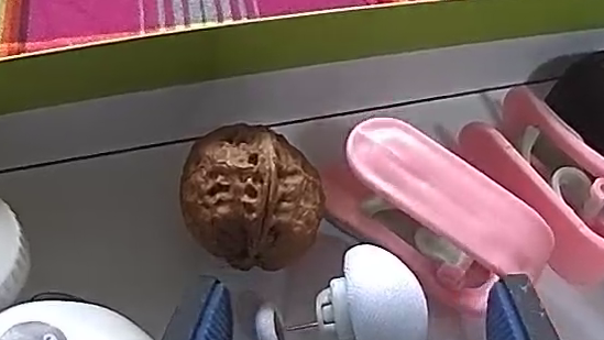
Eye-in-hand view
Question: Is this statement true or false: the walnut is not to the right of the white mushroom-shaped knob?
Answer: True.

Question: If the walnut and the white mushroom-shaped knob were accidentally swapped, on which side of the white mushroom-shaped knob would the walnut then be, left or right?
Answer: Right.

